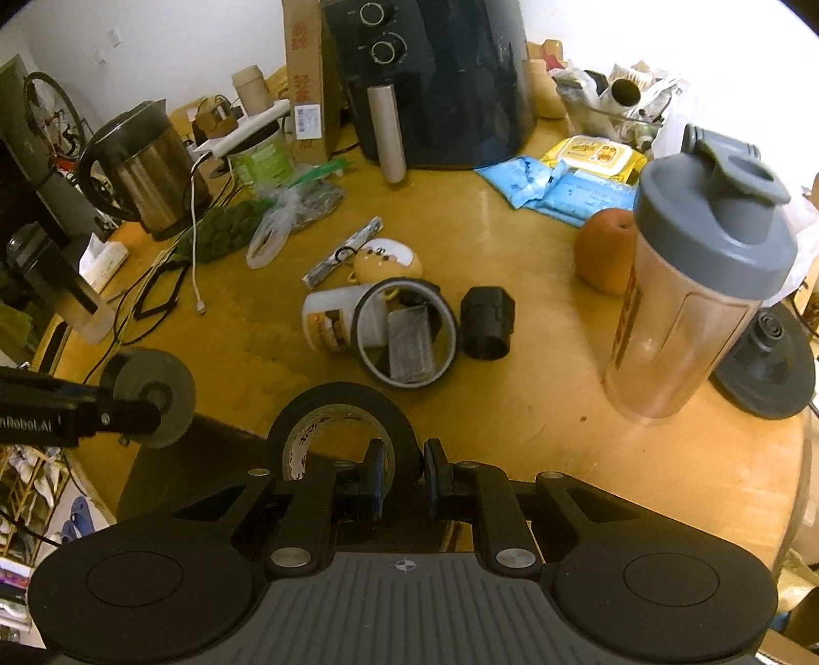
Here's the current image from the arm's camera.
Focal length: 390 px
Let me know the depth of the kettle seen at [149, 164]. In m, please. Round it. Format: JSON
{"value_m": 0.52}

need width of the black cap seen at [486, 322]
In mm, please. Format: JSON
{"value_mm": 43}

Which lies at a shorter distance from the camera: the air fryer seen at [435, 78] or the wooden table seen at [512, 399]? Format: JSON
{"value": "wooden table"}

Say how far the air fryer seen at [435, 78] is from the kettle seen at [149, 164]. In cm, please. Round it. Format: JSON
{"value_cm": 52}

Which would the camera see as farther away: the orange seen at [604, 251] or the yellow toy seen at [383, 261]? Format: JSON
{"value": "yellow toy"}

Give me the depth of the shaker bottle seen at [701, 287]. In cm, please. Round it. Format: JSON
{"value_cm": 13}

